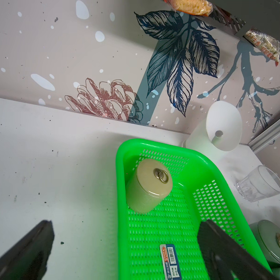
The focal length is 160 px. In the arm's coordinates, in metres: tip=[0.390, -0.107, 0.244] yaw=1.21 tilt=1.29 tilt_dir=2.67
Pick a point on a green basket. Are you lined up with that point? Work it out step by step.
Green basket: at (120, 194)
Where the gripper would land if lowered straight down: (76, 277)
Offset right in the picture ≈ 0.037 m
Offset up in the picture ≈ 0.089 m
Picture right, in the arm's axes = (cos(yaw), sin(yaw)) = (cos(1.21), sin(1.21)) = (0.353, 0.936)
Picture up, in the arm's axes = (-sin(yaw), cos(yaw)) = (-0.936, 0.353)
Move = offset right × picture right + offset up × picture up = 0.037 × (0.353, 0.936) + 0.089 × (-0.936, 0.353) = (-0.070, 0.066) m
Goal = tip + move = (0.390, -0.107) + (-0.070, 0.066) = (0.320, -0.041) m
Length of the move = √((-0.070)² + 0.066²) = 0.096 m
Lined up (within 0.02 m)? 0.096 ≥ 0.02, so no
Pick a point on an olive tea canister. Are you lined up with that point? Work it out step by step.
Olive tea canister: at (147, 189)
Where the gripper would land if lowered straight down: (76, 277)
Offset right in the picture ≈ 0.086 m
Offset up in the picture ≈ 0.105 m
Picture right, in the arm's axes = (cos(yaw), sin(yaw)) = (cos(1.21), sin(1.21)) = (0.353, 0.936)
Picture up, in the arm's axes = (-sin(yaw), cos(yaw)) = (-0.936, 0.353)
Move = offset right × picture right + offset up × picture up = 0.086 × (0.353, 0.936) + 0.105 × (-0.936, 0.353) = (-0.068, 0.118) m
Goal = tip + move = (0.390, -0.107) + (-0.068, 0.118) = (0.322, 0.011) m
Length of the move = √((-0.068)² + 0.118²) = 0.136 m
Lined up (within 0.02 m)? 0.136 ≥ 0.02, so no
